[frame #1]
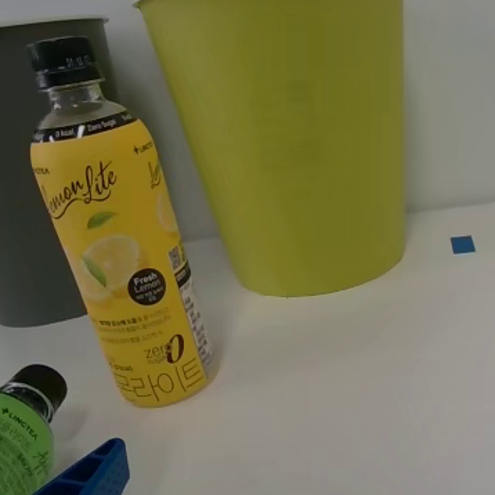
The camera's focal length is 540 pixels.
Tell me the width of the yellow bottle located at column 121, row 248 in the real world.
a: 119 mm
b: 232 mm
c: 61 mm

c: 61 mm

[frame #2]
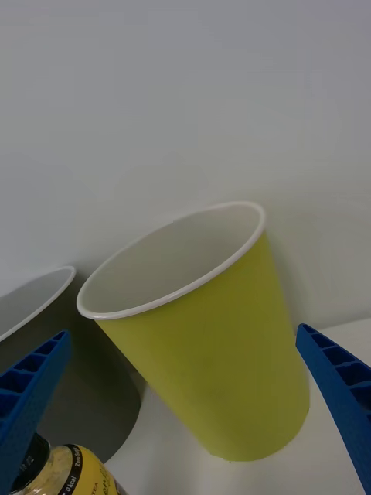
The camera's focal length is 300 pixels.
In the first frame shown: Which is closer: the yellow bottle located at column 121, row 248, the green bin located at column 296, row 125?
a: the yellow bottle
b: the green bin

a: the yellow bottle

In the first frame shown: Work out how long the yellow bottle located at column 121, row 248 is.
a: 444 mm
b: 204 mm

b: 204 mm

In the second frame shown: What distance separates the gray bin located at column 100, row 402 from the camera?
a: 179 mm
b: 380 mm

b: 380 mm

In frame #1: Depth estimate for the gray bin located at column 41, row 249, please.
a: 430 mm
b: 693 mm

a: 430 mm

